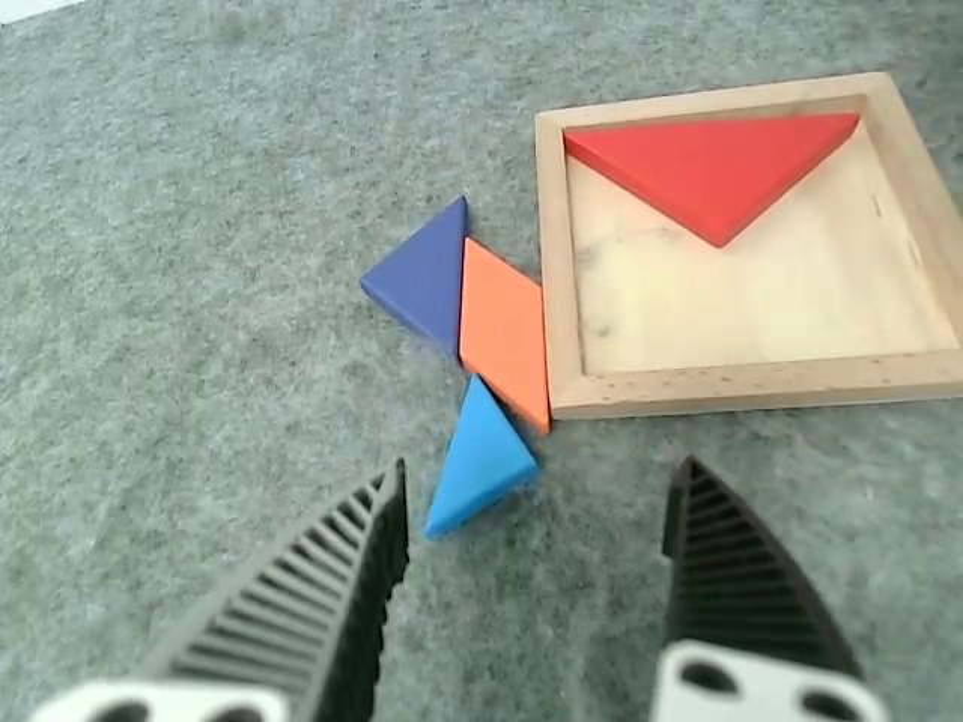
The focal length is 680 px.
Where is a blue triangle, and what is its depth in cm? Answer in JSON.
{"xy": [479, 467], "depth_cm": 17.9}
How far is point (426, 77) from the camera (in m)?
0.28
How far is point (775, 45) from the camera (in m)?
0.25
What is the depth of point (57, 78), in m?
0.32
